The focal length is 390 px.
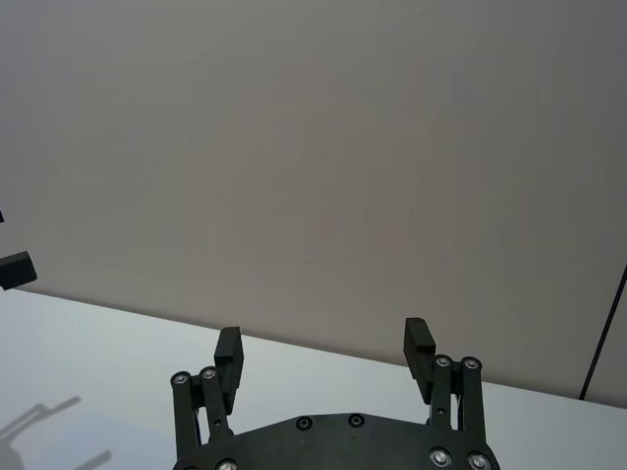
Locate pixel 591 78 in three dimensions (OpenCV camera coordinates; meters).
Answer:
(0.219, -0.123, 0.300)

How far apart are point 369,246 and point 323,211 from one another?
61 mm

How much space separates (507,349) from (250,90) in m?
0.376

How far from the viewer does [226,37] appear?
0.374 meters

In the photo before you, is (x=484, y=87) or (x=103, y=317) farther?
(x=103, y=317)

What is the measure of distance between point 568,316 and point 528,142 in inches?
6.92

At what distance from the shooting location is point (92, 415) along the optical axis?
38.1cm

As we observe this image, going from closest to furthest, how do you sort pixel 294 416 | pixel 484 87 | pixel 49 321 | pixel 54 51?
pixel 484 87 < pixel 294 416 < pixel 54 51 < pixel 49 321

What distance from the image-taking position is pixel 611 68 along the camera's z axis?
0.294 metres

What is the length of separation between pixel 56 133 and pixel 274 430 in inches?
20.41

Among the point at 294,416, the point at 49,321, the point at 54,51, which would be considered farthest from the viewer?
the point at 49,321

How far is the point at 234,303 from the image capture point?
48.9 cm

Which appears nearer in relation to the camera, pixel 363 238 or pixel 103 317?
pixel 363 238

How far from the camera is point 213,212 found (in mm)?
450

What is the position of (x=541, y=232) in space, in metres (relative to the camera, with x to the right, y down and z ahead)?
(0.209, -0.002, 0.352)

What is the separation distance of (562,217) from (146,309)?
510 mm

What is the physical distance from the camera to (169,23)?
0.387 meters

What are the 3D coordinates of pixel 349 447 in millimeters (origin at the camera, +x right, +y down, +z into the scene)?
(9, 51, 93)

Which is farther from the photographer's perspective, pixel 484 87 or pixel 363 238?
pixel 363 238

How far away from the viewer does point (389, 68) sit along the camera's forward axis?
34.1cm

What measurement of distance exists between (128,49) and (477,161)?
373 millimetres

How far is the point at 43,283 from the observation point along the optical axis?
1.933ft

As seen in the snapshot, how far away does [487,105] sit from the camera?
0.328m
